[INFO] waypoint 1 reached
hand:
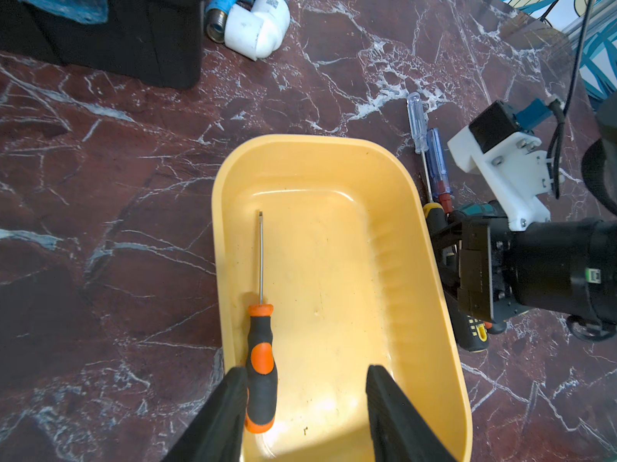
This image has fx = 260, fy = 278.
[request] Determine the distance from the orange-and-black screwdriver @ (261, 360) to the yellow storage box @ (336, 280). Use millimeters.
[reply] 93 millimeters
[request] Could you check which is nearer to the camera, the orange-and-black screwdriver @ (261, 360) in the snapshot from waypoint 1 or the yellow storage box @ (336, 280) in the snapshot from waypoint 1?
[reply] the orange-and-black screwdriver
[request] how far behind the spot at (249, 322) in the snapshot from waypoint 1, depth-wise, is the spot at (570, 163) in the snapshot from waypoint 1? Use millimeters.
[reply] 251 millimeters
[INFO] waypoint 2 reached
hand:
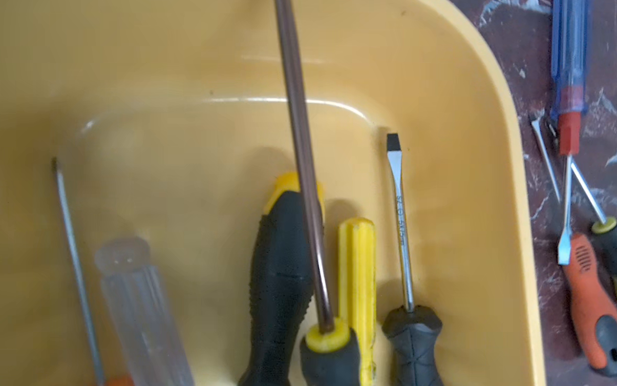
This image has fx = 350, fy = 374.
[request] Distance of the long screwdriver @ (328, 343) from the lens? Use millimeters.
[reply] 99 millimeters
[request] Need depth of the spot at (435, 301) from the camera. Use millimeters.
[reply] 154 millimeters
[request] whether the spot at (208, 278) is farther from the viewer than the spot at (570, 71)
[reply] no
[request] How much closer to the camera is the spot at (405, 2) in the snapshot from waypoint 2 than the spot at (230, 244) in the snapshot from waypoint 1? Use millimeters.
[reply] 101 millimeters
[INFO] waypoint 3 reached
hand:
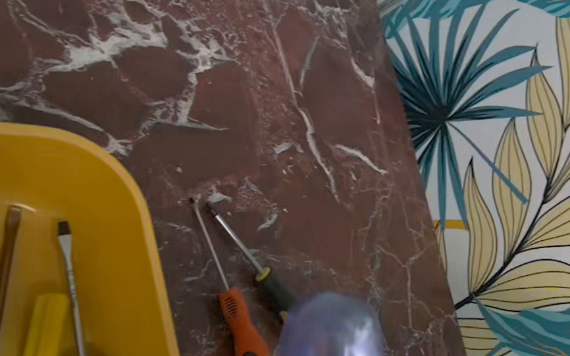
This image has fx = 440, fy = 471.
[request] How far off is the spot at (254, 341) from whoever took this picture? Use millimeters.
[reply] 344 millimeters
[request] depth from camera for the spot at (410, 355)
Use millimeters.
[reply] 547 millimeters
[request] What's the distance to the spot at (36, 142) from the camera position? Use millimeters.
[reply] 229 millimeters
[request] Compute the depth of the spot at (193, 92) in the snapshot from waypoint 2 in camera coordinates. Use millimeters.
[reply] 146 millimeters
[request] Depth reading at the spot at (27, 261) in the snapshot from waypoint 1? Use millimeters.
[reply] 169 millimeters
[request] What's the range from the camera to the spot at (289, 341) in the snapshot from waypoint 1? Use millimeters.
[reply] 213 millimeters
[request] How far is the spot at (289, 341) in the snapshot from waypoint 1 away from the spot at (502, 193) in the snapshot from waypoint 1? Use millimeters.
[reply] 194 millimeters
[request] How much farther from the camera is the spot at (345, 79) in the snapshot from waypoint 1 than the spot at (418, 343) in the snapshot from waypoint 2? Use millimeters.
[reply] 167 millimeters
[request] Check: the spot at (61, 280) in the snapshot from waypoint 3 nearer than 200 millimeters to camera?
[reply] no
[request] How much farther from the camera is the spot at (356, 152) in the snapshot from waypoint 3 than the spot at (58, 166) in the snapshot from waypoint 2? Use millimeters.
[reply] 461 millimeters
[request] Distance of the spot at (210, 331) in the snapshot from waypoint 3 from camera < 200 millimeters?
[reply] no
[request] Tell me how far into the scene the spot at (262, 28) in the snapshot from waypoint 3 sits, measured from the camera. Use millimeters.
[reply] 514 millimeters
